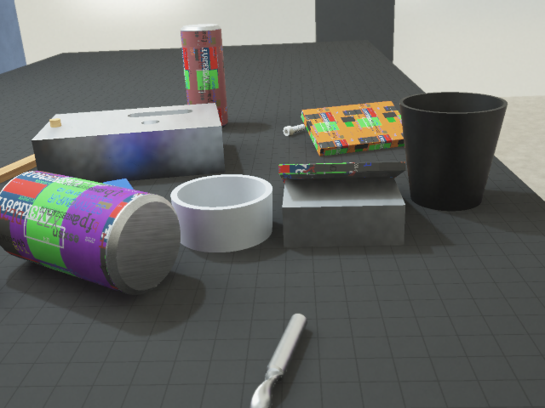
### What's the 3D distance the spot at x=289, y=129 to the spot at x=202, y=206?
27.0 cm.

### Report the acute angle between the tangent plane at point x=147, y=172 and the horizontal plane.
90°.

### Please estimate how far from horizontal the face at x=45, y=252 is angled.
82°.

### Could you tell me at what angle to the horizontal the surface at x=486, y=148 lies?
81°.

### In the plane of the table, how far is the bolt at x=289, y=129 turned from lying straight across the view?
43°.

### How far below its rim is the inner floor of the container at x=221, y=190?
3.3 cm.

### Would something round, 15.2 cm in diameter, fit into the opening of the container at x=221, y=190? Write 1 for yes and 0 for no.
0

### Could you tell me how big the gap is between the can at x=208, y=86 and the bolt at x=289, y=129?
9.5 cm.

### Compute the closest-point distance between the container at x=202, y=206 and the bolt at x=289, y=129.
25.1 cm.

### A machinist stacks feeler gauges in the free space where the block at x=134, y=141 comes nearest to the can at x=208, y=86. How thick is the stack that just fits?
6.7 cm.

